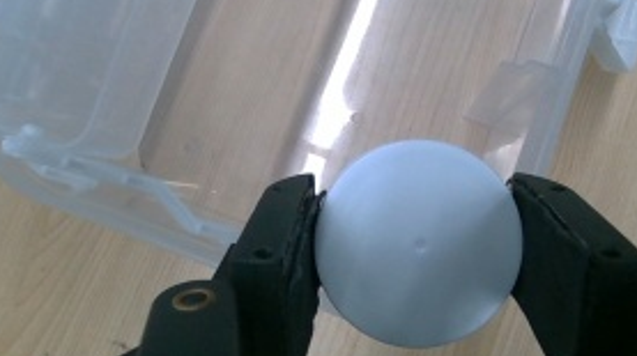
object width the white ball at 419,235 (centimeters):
3.7
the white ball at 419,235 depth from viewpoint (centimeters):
8.8
